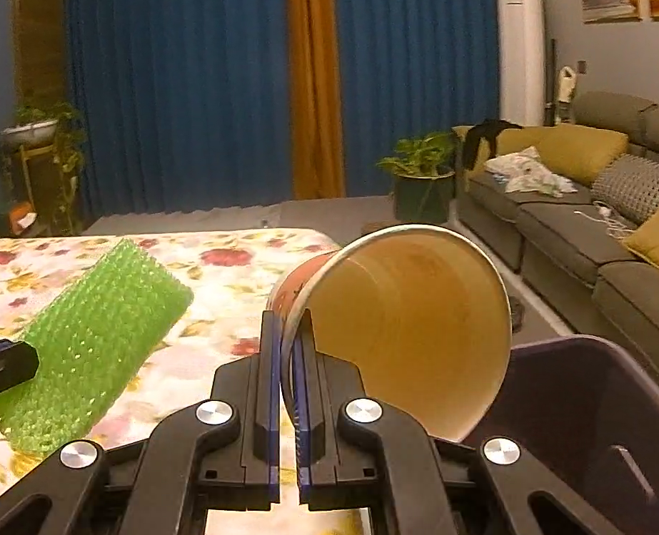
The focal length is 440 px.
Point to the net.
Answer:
(93, 344)

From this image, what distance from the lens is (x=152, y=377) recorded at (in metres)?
0.39

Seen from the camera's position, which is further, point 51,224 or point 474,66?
point 474,66

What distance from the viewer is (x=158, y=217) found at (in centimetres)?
305.5

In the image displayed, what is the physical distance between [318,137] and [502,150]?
1.30m

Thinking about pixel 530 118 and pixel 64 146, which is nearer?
pixel 64 146

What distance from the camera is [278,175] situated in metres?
3.12

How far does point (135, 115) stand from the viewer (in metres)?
2.82

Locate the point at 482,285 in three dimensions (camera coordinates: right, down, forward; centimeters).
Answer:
(5.2, 0.7, 14.4)

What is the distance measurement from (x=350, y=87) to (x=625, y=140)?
73.95 inches

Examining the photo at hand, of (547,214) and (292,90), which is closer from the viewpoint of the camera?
(547,214)

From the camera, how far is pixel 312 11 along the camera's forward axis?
106.05 inches

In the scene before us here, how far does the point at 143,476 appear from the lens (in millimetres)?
63

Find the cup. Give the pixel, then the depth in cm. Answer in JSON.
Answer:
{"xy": [408, 323], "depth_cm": 16.1}

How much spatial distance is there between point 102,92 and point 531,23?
316.4 cm

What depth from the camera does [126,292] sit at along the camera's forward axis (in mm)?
205

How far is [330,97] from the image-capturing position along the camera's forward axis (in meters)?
2.94

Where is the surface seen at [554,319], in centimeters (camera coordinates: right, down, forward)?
(95.3, 24.0, 169.2)

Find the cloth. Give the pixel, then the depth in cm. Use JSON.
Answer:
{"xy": [215, 267], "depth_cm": 61.0}

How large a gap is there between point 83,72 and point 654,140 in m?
3.69

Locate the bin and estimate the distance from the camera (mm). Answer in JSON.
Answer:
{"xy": [607, 437], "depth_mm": 291}
